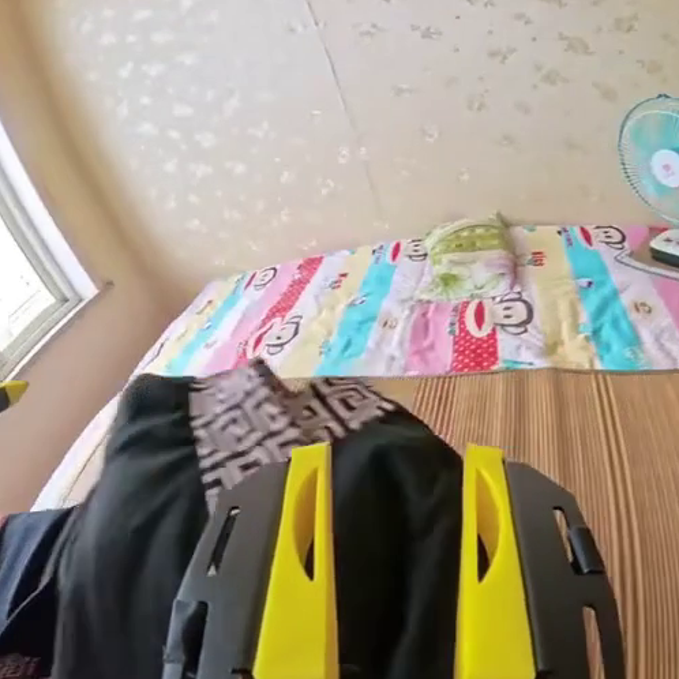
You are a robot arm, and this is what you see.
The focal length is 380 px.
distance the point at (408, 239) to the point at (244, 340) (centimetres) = 71
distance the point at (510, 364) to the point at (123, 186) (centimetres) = 187
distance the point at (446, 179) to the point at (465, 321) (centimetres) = 63
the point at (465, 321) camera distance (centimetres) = 92
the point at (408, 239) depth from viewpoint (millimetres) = 1454
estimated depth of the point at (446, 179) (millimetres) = 1278
